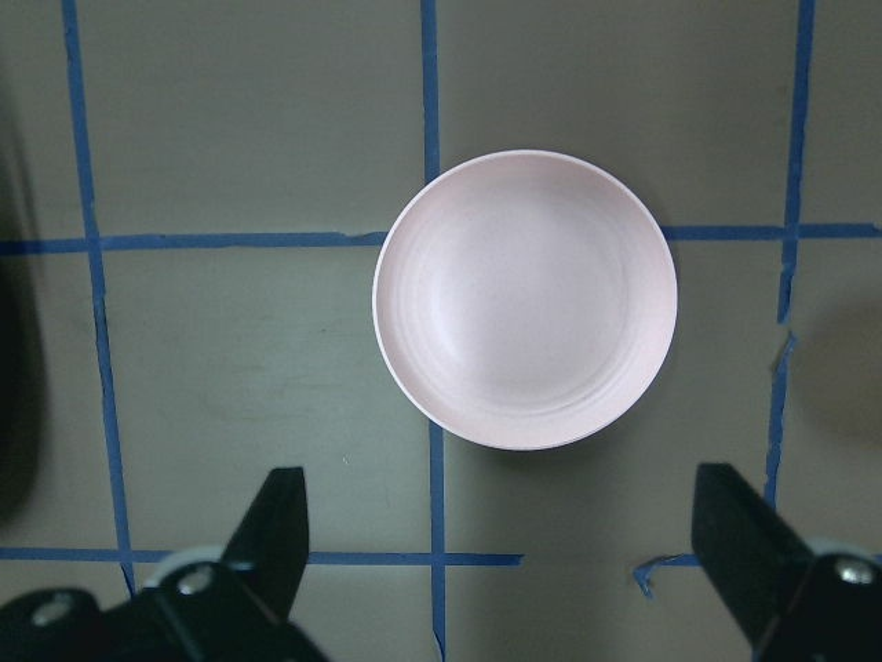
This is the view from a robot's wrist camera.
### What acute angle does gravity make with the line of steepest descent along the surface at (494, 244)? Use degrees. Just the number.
88

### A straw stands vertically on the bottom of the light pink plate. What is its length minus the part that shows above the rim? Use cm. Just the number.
2

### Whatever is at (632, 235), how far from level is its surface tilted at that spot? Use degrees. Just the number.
42

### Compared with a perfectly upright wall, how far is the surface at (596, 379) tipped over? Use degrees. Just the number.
69

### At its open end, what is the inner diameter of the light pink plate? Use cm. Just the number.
19

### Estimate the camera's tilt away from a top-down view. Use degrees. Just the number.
10

